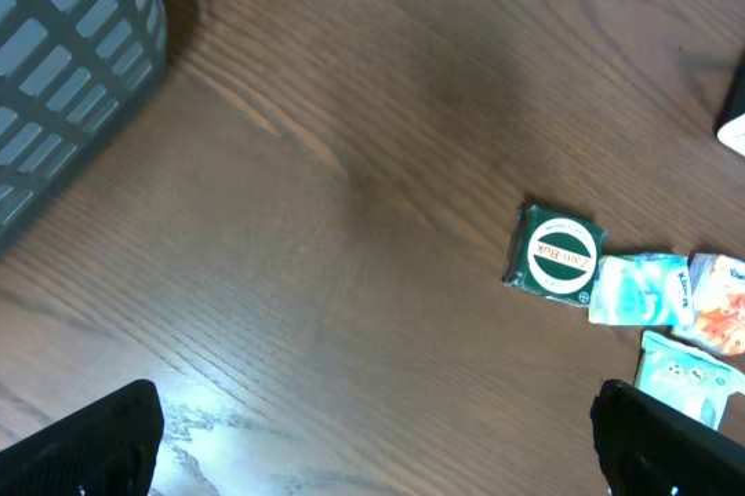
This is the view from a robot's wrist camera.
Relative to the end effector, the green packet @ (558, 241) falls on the right.
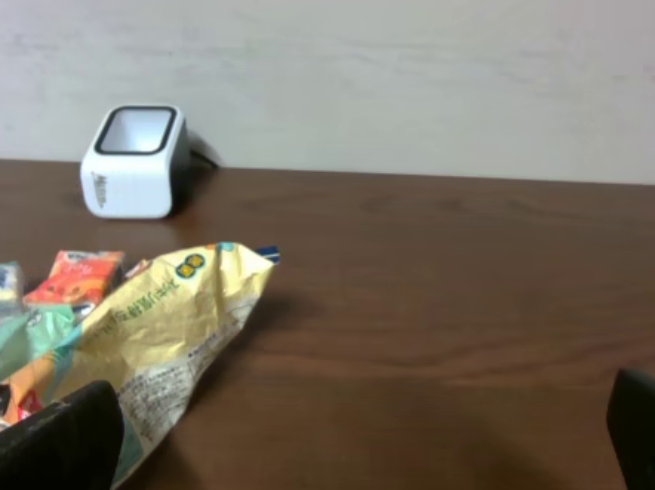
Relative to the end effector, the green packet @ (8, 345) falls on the left.
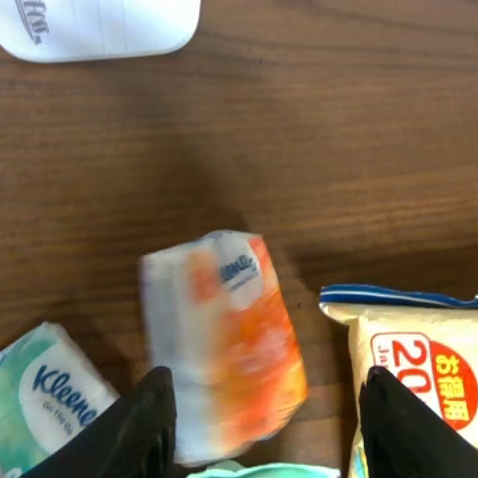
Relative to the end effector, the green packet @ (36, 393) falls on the left.
